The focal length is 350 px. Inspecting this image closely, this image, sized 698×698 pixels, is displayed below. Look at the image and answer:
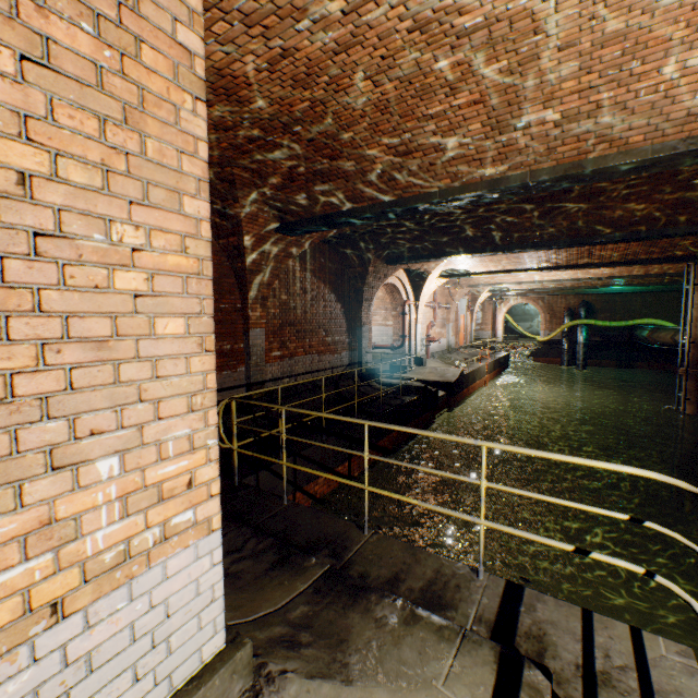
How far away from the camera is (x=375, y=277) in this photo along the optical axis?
39.1 ft

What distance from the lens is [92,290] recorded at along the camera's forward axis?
129cm

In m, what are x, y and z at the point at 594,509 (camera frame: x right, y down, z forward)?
(1.94, 1.27, 2.76)

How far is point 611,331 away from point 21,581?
35.3 meters

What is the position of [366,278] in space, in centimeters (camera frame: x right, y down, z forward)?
(59, -232, 1152)

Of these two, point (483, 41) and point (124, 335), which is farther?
point (483, 41)

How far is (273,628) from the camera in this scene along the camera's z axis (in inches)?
96.3

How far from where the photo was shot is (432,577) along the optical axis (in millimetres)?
3307

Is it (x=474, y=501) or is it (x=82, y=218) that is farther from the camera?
(x=474, y=501)

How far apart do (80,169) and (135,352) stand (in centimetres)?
69

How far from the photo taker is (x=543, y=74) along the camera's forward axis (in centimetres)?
330

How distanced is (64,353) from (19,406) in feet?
0.68

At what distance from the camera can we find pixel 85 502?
1.30 metres

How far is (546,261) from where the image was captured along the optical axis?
1279cm

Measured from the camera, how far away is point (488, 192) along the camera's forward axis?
16.8 ft

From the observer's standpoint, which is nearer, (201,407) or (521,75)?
(201,407)

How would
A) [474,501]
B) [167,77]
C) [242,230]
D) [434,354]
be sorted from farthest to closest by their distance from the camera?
[434,354] → [474,501] → [242,230] → [167,77]

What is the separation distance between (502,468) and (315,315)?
518 inches

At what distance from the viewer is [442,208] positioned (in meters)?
5.86

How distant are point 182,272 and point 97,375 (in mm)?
558

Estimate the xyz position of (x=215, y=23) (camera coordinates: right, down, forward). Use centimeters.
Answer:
(-98, -240, 257)

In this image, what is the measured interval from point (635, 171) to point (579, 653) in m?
5.21

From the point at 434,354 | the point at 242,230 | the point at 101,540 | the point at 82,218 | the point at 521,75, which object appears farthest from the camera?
the point at 434,354
